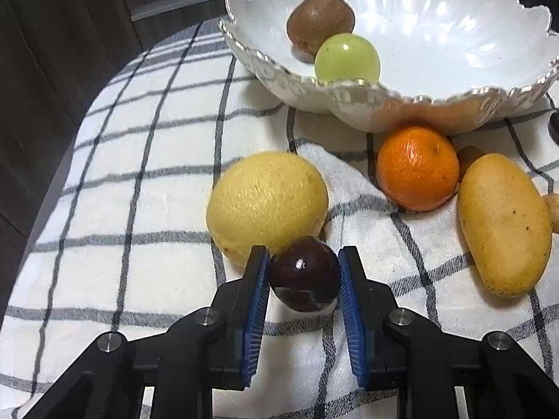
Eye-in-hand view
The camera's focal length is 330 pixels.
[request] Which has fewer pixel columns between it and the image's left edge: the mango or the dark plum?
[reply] The dark plum.
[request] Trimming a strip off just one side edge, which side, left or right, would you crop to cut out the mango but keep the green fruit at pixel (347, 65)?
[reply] Right.
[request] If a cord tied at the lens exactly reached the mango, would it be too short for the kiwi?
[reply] Yes.
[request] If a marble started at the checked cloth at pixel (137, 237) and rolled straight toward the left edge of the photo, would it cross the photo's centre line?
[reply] No.
